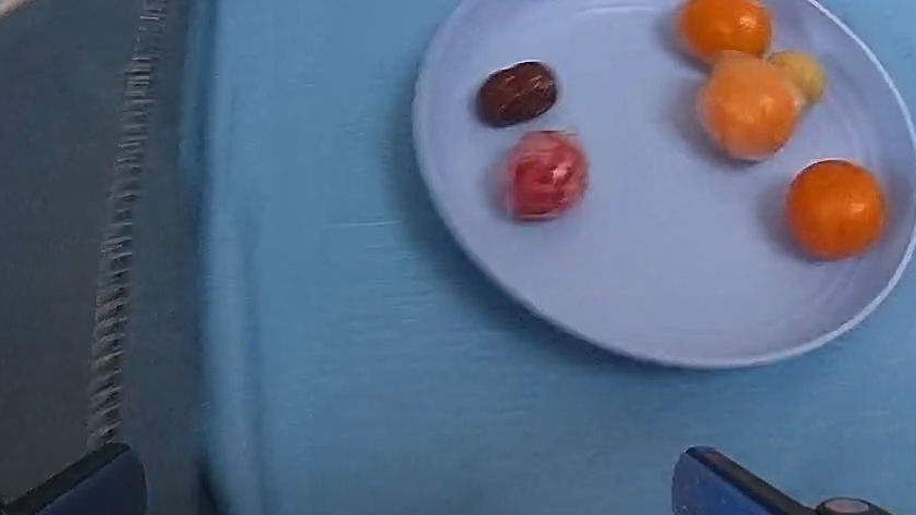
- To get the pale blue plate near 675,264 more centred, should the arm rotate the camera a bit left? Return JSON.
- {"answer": "no"}
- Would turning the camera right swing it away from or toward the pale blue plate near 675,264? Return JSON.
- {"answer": "toward"}
